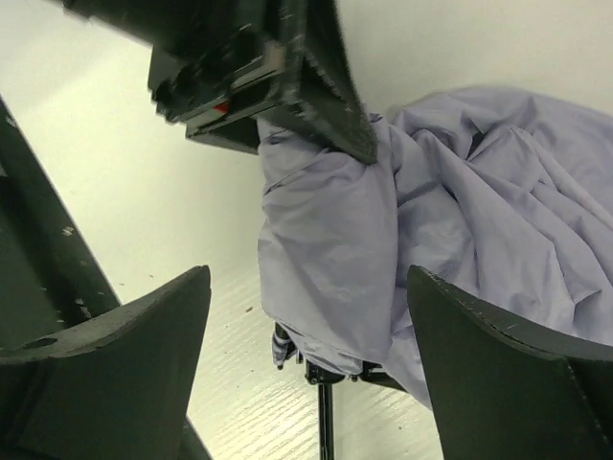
real distance the point at (x=551, y=13) to the point at (x=148, y=425): 29.3 cm.
nearer to lens (the point at (x=276, y=70) / the point at (x=551, y=13)): The point at (x=276, y=70).
the point at (x=27, y=263) ↔ the point at (x=276, y=70) distance: 23.3 cm.
depth to the point at (x=27, y=263): 25.2 cm.
distance between the point at (x=115, y=230) and the point at (x=211, y=405): 13.0 cm.
farther from viewpoint the point at (x=148, y=425) vs the point at (x=211, y=405): The point at (x=211, y=405).
the point at (x=505, y=416) z-depth: 7.7 cm.
the point at (x=115, y=230) depth value: 24.8 cm.
